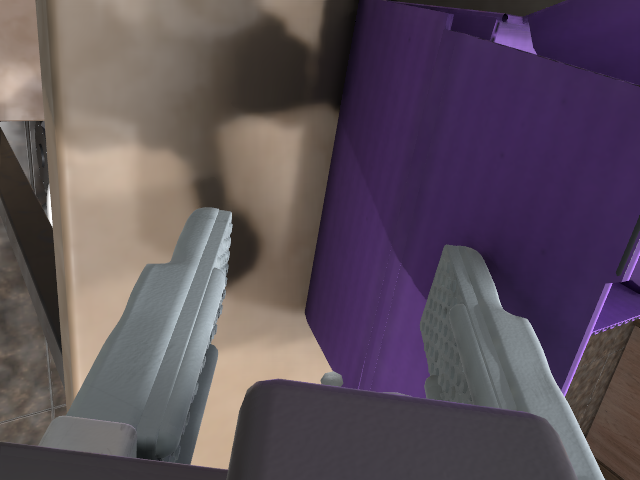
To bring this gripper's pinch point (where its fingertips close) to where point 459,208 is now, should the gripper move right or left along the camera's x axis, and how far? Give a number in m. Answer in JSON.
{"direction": "right", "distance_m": 0.036}

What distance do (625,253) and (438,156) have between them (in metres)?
0.060

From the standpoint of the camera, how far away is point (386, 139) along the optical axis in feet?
0.628

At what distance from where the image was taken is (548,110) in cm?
13.3

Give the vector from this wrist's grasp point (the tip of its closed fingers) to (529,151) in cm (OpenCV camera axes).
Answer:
(4.8, -3.0, -1.9)

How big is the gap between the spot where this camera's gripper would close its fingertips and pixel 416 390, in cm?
5.4

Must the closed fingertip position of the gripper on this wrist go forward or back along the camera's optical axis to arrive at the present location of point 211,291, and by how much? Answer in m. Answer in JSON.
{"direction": "back", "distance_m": 0.039}

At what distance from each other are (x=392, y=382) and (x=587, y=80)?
11.2 cm

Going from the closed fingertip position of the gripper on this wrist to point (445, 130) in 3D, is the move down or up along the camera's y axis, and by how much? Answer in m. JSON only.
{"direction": "up", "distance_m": 0.039}

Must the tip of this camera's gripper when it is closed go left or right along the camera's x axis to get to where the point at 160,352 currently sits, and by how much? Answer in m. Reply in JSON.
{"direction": "left", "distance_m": 0.031}

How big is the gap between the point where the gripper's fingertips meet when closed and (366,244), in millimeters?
50

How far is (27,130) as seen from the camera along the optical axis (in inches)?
35.89

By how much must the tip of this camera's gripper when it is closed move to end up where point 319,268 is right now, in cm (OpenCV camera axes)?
(-0.3, 0.4, 9.3)

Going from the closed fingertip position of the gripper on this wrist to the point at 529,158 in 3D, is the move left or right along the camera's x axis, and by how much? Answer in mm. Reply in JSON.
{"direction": "right", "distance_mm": 48}

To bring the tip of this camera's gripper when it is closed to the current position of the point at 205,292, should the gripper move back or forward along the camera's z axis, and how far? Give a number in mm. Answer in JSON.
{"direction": "back", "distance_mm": 40}

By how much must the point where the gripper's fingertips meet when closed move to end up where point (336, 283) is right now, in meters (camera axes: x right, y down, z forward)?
(0.004, 0.009, 0.074)

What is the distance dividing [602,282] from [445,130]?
6.0 cm

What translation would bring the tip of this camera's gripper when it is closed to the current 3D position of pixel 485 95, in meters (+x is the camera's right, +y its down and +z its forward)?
(0.040, -0.046, -0.010)

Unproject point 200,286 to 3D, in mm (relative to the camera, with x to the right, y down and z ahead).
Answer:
(-25, 10, 119)

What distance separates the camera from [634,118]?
0.117 meters
